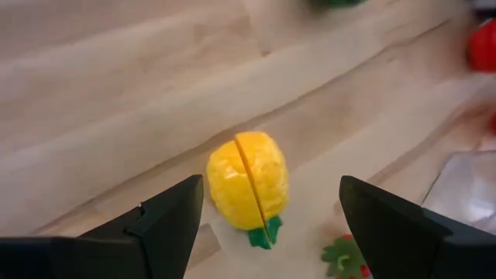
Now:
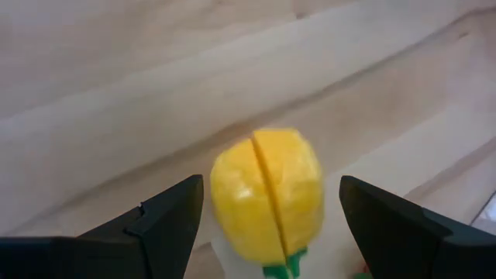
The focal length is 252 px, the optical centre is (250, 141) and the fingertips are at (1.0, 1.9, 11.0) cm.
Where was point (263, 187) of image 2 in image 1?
[243, 169]
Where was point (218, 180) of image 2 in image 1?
[212, 168]
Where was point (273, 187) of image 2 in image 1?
[250, 168]
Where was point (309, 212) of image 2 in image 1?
[276, 185]
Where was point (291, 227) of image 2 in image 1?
[264, 195]
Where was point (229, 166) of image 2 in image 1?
[219, 158]
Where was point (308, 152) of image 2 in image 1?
[273, 145]
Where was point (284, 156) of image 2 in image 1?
[256, 148]
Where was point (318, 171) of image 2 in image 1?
[281, 157]
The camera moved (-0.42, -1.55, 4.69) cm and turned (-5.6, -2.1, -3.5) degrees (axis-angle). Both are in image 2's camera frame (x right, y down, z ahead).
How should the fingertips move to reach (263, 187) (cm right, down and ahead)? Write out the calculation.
Match in image 1: (243, 169)
Lens distortion: small
Corrected for the turn = (243, 169) rotated by (5.6, 2.1, 3.5) degrees = (251, 144)
Shift in y = 144 − 187 = -43 px
Pixels from centre = 144 − 141 = 3 px
Depth = (focal length × move down − pixels from centre × move ahead) / shift = (252 × (-1.55) − 3 × 4.69) / (-43) = (-390.6 − 14.07) / (-43) = -404.67 / (-43) = 9.4 cm
Right of the camera = (x − centre x) × depth / focal length = (263 − 250) × 9.4 / 252 = 0.5 cm
Down from the camera = (y − centre y) × depth / focal length = (187 − 141) × 9.4 / 252 = 1.7 cm
From the fingertips = (right, down, depth) − fingertips = (0.5, 1.7, 9.4) − (1.0, 1.9, 11.0) = (-0.5, -0.2, -1.6) cm
If I closed now, would that point be between the fingertips? yes
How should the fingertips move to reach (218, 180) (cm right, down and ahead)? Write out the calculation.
Match in image 1: (212, 168)
Lens distortion: small
Corrected for the turn = (212, 168) rotated by (5.6, 2.1, 3.5) degrees = (221, 141)
Shift in y = 141 − 180 = -39 px
Pixels from centre = 141 − 141 = 0 px
Depth = (focal length × move down − pixels from centre × move ahead) / shift = (252 × (-1.55) − 0 × 4.69) / (-39) = (-390.6 − 0) / (-39) = -390.6 / (-39) = 10.0 cm
Right of the camera = (x − centre x) × depth / focal length = (218 − 250) × 10.0 / 252 = -1.3 cm
Down from the camera = (y − centre y) × depth / focal length = (180 − 141) × 10.0 / 252 = 1.5 cm
From the fingertips = (right, down, depth) − fingertips = (-1.3, 1.5, 10.0) − (1.0, 1.9, 11.0) = (-2.3, -0.4, -1.0) cm
If I closed now, would that point be between the fingertips? maybe
